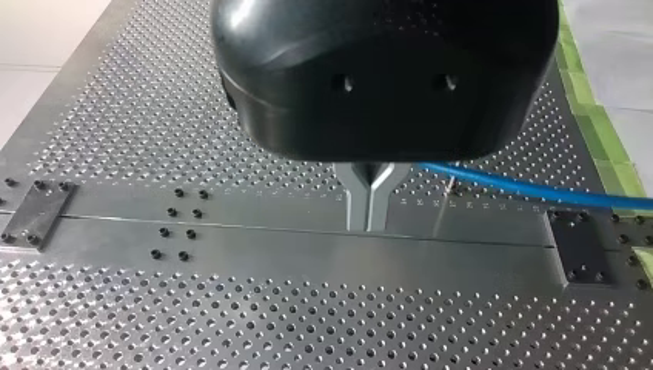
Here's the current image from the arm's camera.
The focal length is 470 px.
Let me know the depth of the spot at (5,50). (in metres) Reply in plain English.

Approximately 0.804m.

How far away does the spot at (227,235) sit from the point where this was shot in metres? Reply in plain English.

The depth is 0.539m.

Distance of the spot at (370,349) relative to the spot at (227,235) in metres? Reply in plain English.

I'd say 0.207m.

